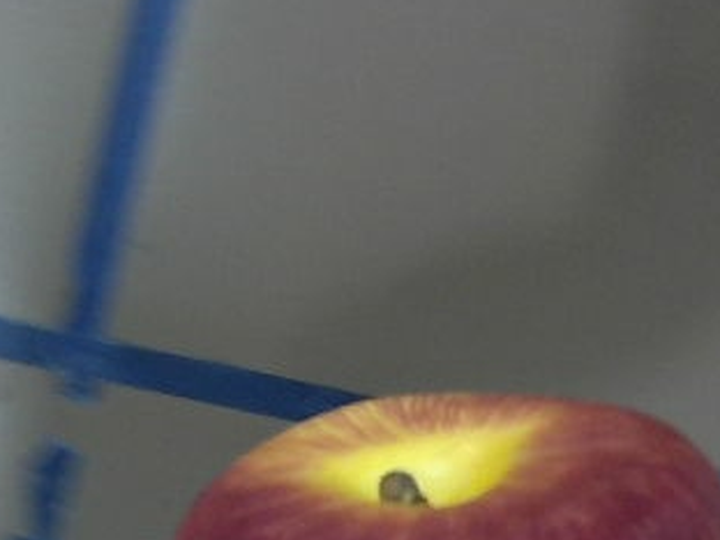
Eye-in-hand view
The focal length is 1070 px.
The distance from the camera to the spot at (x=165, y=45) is 22cm.
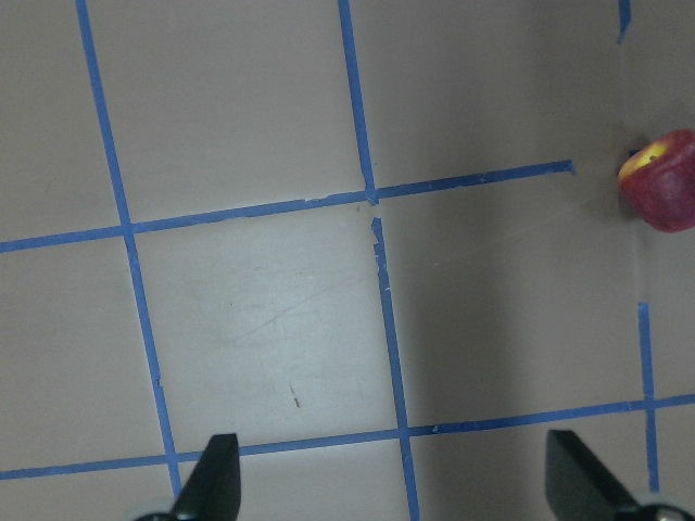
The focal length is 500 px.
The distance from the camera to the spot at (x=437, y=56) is 45cm.
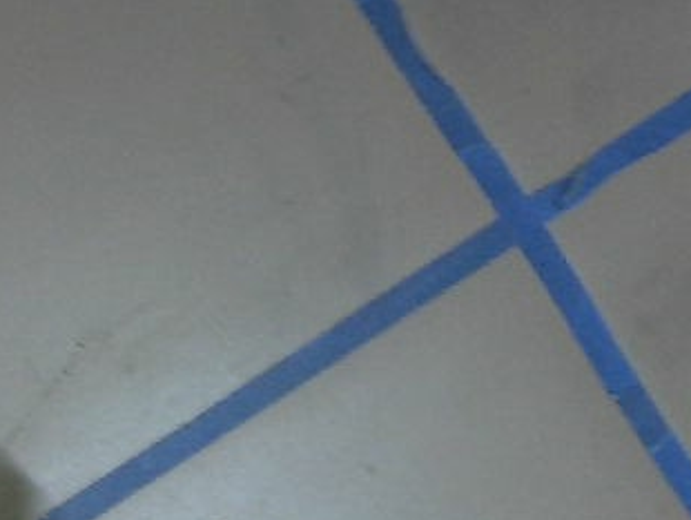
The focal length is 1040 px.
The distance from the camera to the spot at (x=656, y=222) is 30cm.
